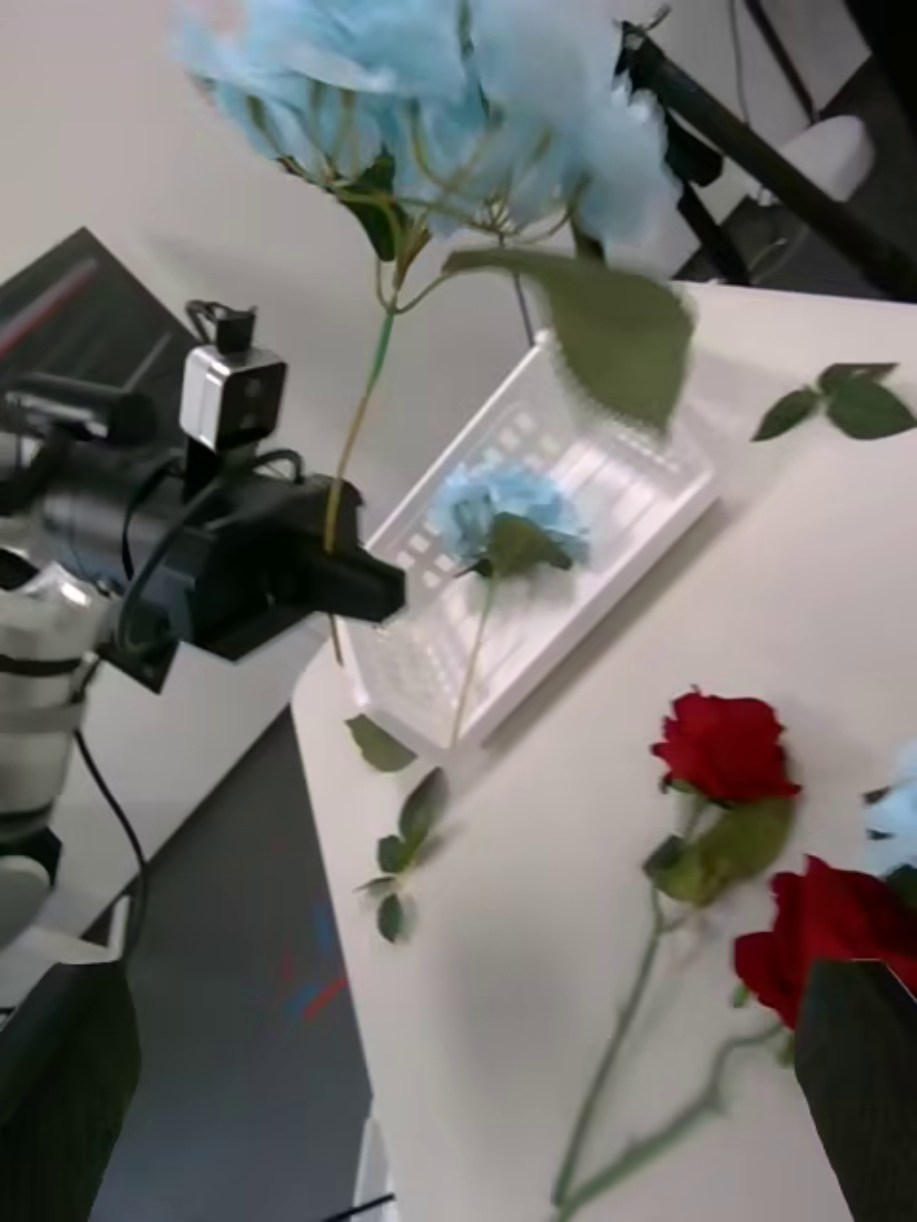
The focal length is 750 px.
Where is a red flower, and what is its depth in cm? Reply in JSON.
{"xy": [740, 753], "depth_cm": 43.5}
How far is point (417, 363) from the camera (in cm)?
225.7
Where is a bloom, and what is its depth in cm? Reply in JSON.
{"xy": [467, 510], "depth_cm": 73.4}
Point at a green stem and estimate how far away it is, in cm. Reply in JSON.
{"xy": [711, 1096], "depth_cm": 39.4}
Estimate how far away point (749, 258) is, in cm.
214.3
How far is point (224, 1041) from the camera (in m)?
1.97
